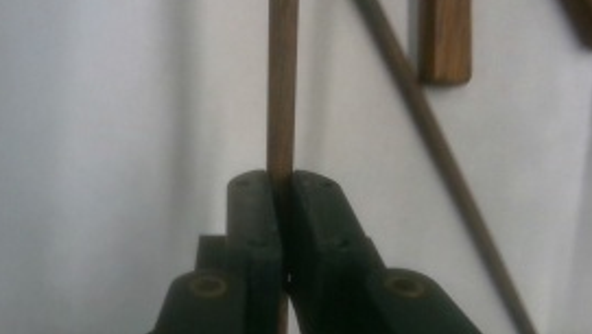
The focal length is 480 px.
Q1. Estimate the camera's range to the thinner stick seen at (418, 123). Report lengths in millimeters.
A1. 168 mm

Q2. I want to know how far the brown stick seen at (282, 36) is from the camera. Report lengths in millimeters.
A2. 88 mm

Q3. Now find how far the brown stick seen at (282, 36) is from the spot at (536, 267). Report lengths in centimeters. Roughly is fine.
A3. 14 cm

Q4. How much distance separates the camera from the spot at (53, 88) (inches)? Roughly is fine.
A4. 5 in

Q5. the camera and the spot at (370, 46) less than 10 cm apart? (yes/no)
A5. no

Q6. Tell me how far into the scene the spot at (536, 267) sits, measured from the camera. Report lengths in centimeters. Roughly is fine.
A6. 18 cm

